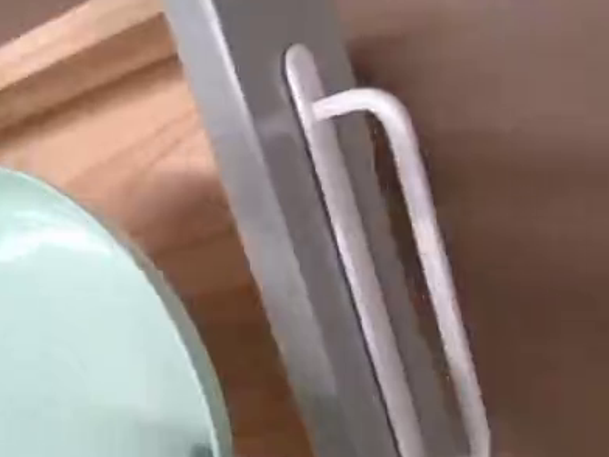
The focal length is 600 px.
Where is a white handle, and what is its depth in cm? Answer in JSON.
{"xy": [316, 108], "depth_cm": 21.7}
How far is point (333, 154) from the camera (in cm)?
22.3
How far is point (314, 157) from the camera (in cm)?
21.8
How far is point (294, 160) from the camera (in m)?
0.20
